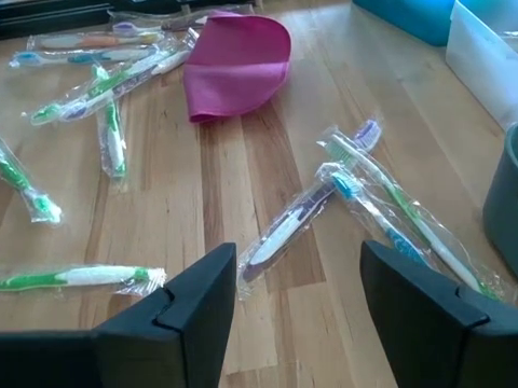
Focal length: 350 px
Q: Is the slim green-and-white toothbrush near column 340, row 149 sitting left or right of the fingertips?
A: right
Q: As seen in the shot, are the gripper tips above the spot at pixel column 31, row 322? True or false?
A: true
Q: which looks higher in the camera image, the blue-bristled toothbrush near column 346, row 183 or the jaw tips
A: the blue-bristled toothbrush near column 346, row 183
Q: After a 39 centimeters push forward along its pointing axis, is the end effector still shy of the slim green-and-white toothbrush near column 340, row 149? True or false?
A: false
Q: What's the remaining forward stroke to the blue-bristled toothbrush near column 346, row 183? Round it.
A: 17 centimeters
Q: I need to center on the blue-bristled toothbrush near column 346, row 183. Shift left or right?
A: right
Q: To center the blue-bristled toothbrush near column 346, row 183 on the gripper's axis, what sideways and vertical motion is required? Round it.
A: 5 centimeters right; 4 centimeters down
